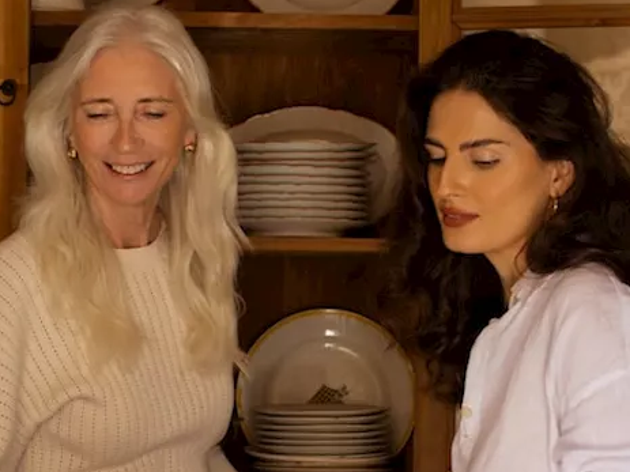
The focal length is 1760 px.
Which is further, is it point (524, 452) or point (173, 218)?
point (173, 218)

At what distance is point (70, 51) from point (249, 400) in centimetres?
76

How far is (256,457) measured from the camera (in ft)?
9.33

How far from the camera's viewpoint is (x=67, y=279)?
2.35 m

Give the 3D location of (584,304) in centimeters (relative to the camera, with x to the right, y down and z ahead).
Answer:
(28, 7, 183)

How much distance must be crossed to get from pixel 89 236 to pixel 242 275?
63cm

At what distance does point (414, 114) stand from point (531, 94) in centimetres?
24

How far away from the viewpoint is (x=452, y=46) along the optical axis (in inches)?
82.3

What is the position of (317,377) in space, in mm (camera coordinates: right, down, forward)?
(5, 240, 2973)

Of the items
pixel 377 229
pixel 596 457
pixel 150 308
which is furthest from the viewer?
pixel 377 229

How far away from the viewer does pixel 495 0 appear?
301cm

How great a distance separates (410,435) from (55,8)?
2.95 feet

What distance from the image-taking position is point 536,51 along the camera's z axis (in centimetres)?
206

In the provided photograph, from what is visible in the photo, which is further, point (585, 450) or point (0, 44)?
point (0, 44)

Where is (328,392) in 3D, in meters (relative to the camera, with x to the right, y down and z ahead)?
(0.02, 0.26, 2.95)

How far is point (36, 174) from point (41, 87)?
12 cm

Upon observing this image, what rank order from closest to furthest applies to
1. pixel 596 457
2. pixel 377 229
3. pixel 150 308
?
pixel 596 457 → pixel 150 308 → pixel 377 229

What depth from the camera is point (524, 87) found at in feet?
6.61

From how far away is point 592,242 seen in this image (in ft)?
6.48

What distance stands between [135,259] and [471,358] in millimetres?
652

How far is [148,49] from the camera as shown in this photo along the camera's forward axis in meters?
2.44

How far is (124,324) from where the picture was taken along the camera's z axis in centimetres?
236
